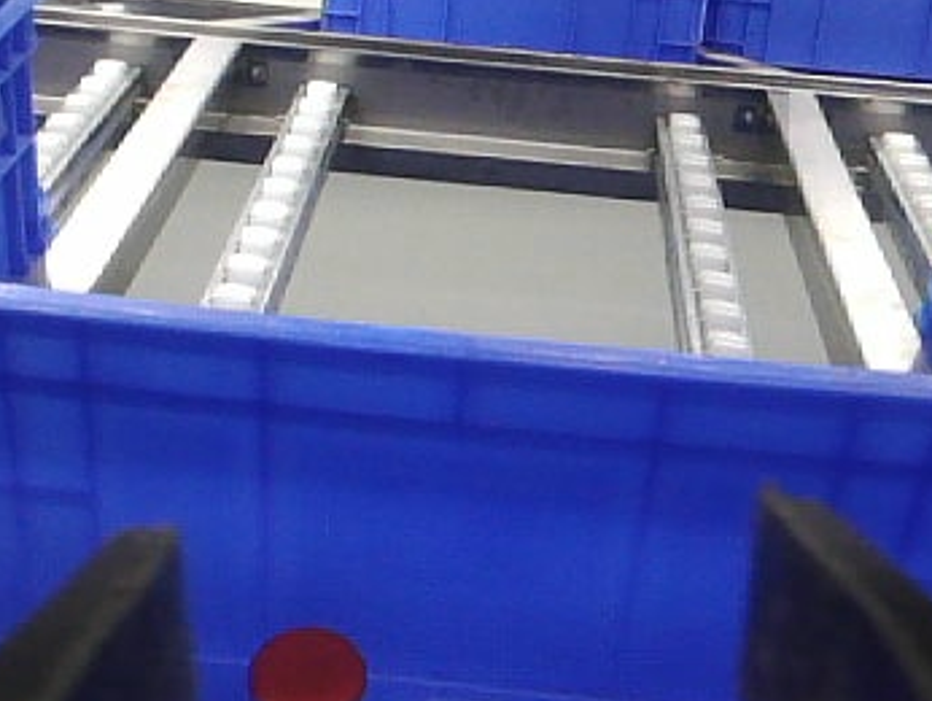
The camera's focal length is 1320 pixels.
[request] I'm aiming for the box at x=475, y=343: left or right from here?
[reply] Right
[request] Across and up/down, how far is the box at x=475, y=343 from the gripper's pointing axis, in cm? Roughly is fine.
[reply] 1 centimeter to the right; 12 centimeters down
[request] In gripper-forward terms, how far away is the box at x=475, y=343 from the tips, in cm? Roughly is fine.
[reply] Roughly 31 centimeters
